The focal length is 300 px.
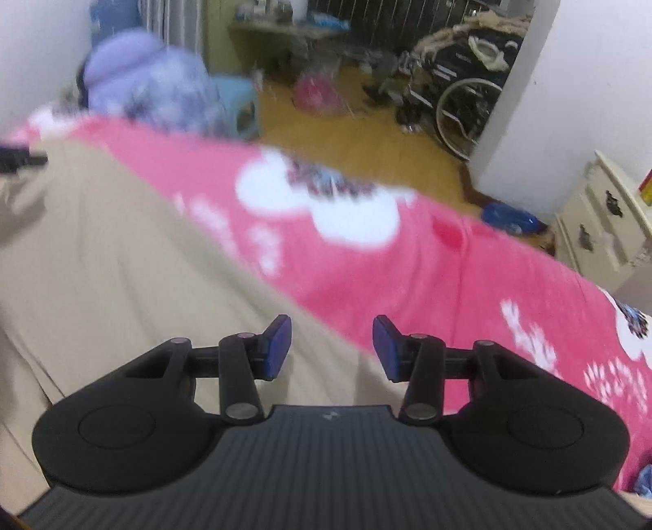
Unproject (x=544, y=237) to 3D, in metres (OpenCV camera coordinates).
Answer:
(0.999, -0.044, 1.161)

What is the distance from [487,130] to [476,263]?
48.14 inches

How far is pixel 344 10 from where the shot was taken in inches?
83.44

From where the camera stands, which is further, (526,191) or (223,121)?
(526,191)

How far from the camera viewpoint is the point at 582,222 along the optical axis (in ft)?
2.925

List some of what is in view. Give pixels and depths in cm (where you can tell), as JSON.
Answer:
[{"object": "cream dresser", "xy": [602, 228]}, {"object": "wheelchair", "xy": [465, 109], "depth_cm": 141.7}, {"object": "cluttered table", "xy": [285, 32]}, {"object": "blue bag", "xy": [509, 217], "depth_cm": 116.3}, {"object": "pink blanket", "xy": [448, 277], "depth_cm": 30.5}]

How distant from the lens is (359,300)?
27.3 cm

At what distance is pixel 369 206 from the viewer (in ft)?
1.152

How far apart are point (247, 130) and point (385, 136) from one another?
739 mm

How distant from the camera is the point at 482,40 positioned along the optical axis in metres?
1.082

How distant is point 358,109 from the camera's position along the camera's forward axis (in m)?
1.695

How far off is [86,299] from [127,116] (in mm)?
684

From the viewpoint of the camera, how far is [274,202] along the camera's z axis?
331 millimetres

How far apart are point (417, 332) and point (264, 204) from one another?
20.7cm

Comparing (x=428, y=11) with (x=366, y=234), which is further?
(x=428, y=11)

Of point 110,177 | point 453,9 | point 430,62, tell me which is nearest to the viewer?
point 110,177

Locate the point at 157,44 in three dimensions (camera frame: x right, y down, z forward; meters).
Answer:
(-0.511, -0.601, 0.638)

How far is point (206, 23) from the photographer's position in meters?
1.092
